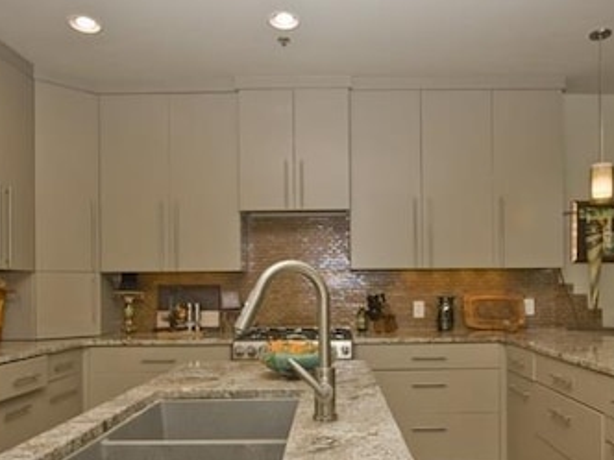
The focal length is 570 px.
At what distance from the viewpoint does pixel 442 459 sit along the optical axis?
3.36 metres

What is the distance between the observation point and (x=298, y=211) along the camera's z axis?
387 cm

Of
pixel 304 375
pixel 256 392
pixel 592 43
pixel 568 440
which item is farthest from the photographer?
pixel 592 43

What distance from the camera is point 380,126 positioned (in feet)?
12.6

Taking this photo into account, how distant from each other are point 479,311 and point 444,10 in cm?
197

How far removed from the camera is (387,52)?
343 centimetres

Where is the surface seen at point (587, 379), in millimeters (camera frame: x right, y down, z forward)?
(1182, 632, 2291)

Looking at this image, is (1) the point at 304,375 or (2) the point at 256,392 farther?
(2) the point at 256,392

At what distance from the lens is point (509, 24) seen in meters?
3.06

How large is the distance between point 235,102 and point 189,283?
4.22 feet

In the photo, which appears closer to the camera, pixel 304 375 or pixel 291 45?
pixel 304 375

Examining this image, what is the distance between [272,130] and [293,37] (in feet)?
2.42

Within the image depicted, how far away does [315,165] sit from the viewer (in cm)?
381

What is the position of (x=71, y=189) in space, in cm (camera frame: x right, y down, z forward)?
(-150, -24, 375)

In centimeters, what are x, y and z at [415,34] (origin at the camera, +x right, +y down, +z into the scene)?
(59, -104, 318)

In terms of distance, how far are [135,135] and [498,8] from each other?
7.75 feet

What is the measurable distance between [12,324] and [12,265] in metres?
0.45

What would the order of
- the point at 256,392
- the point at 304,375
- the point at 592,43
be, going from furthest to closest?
the point at 592,43, the point at 256,392, the point at 304,375

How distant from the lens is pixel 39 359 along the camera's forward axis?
9.83 ft

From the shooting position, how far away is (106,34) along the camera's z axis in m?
3.22

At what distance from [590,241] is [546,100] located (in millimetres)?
1010

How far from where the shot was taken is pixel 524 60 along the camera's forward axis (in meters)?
3.53

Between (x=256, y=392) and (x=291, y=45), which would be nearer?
(x=256, y=392)
